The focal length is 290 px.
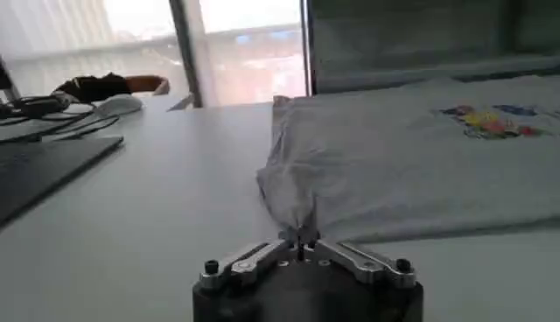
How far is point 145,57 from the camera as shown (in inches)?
69.18

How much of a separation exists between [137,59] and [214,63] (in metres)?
0.49

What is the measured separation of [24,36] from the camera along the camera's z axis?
5.709 ft

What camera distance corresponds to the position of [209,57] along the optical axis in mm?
1712

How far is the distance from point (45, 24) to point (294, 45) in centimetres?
148.2

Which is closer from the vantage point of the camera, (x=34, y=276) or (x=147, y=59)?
(x=34, y=276)

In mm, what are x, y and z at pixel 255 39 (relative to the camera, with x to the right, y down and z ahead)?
(-142, -710, 1638)

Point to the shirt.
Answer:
(411,167)

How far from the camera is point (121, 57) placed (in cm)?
176.7

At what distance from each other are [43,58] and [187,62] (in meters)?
0.94

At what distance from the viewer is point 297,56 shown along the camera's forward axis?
1.66 m

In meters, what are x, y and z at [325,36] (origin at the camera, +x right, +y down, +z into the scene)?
(0.186, -0.540, 1.210)

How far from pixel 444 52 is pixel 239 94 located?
114.0 cm

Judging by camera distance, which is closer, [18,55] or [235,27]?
[235,27]

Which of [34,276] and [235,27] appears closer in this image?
[34,276]

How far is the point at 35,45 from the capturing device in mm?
1765

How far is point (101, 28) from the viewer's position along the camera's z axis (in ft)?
5.55

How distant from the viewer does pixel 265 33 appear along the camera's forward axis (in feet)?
5.30
